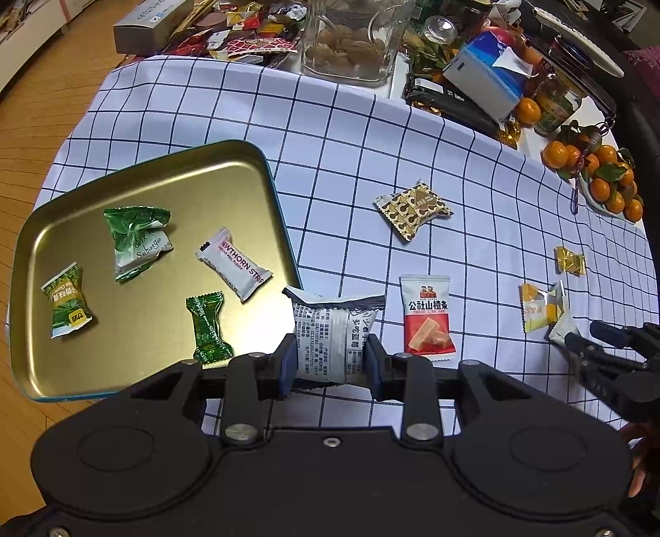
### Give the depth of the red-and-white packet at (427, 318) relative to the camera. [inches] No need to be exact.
approx. 10 in

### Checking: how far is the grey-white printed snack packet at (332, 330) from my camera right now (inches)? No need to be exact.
approx. 5 in

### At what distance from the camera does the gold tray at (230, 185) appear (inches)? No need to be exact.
approx. 11 in

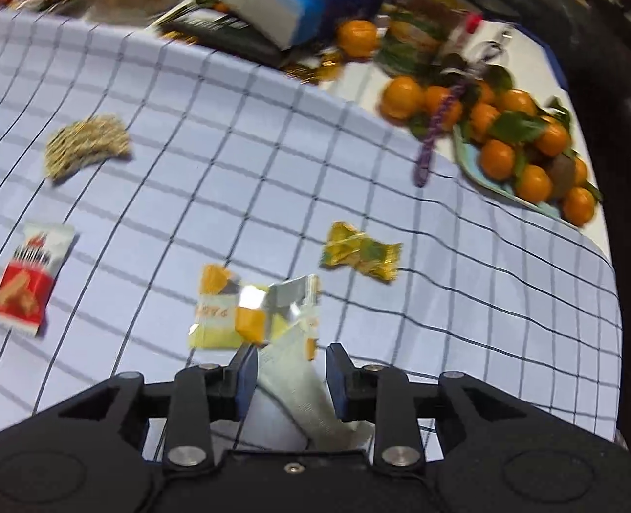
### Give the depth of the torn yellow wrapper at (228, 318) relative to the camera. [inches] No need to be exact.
approx. 8 in

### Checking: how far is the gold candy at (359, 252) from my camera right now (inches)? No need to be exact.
approx. 9 in

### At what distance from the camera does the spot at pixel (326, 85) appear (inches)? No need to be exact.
approx. 13 in

